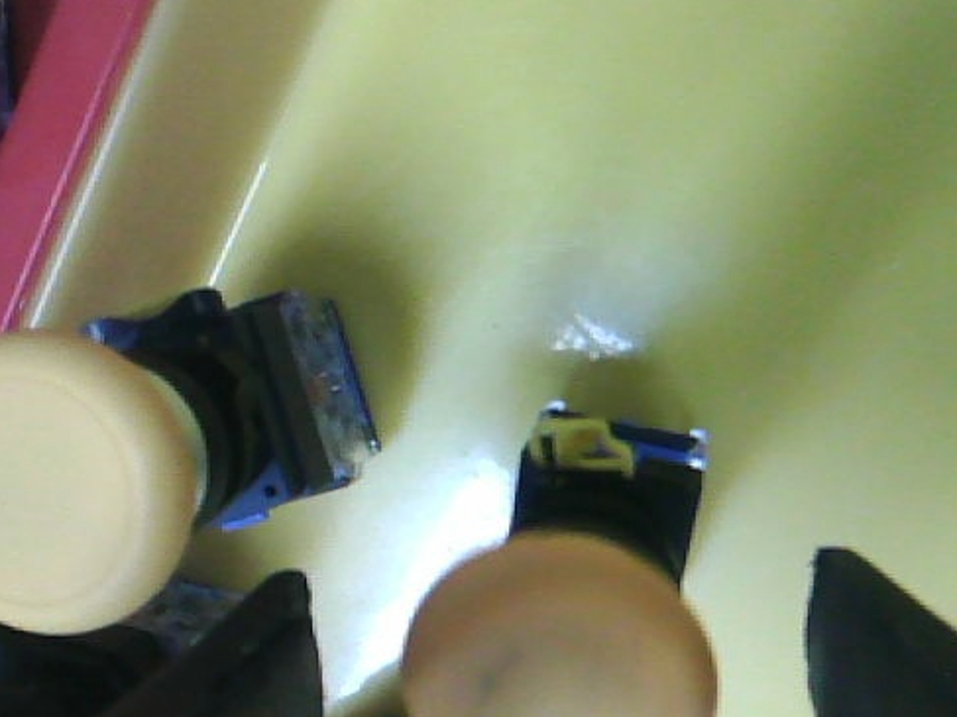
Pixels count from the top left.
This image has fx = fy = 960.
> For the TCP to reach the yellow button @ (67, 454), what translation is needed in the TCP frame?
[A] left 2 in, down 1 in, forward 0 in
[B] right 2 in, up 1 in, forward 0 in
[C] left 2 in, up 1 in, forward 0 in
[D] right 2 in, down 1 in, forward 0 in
[C]
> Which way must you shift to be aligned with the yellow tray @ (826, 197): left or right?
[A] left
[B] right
[B]
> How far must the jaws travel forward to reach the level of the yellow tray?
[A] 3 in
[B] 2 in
[A]
